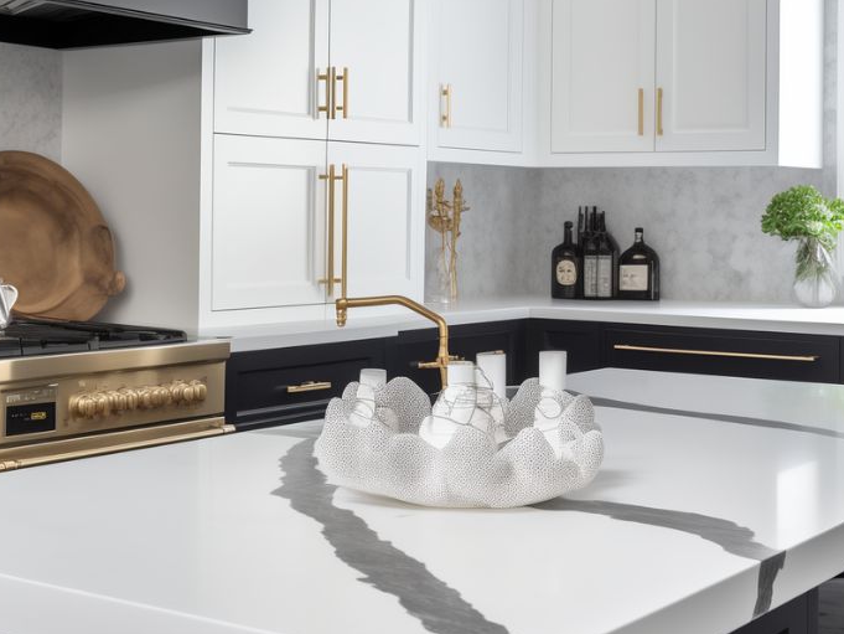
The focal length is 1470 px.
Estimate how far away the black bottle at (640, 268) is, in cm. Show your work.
Edges: (640, 227), (640, 300)
Real size ≈ 26.5 cm
Size in pixels = 300 - 227 = 73 px
Depth = focal length × real size / size in pixels = 1470 × 26.5 / 73 = 533.6 cm
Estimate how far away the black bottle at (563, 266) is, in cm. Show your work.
Edges: (565, 221), (565, 300)
Real size ≈ 29.2 cm
Size in pixels = 300 - 221 = 79 px
Depth = focal length × real size / size in pixels = 1470 × 29.2 / 79 = 543.3 cm
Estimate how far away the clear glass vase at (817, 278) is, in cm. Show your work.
Edges: (817, 242), (814, 308)
Real size ≈ 21.7 cm
Size in pixels = √((817 - 814)² + (308 - 242)²) = 66 px
Depth = focal length × real size / size in pixels = 1470 × 21.7 / 66 = 483.3 cm
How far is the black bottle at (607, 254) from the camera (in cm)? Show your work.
Edges: (603, 211), (601, 299)
Real size ≈ 31.8 cm
Size in pixels = √((603 - 601)² + (299 - 211)²) = 88 px
Depth = focal length × real size / size in pixels = 1470 × 31.8 / 88 = 531.2 cm
